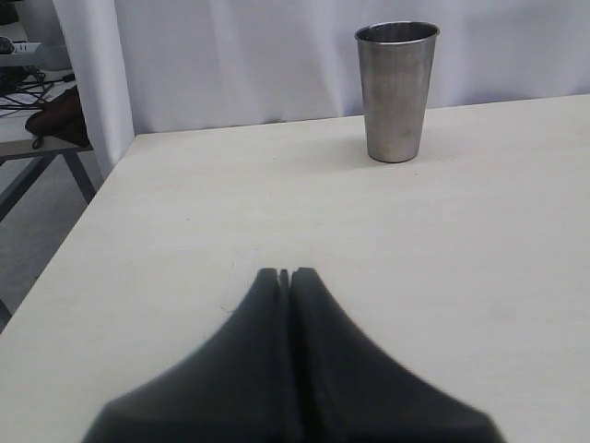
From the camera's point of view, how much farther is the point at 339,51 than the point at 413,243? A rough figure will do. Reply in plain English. The depth of the point at 339,51 exceeds that of the point at 413,243 by 0.21 m.
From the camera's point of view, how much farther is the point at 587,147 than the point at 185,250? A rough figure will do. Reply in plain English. The depth of the point at 587,147 exceeds that of the point at 185,250 by 0.08 m.
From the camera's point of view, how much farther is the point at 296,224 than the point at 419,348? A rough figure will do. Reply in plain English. The depth of the point at 296,224 exceeds that of the point at 419,348 by 0.14 m.
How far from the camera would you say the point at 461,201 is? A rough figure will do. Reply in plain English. The point at 461,201 is at a depth of 0.47 m.
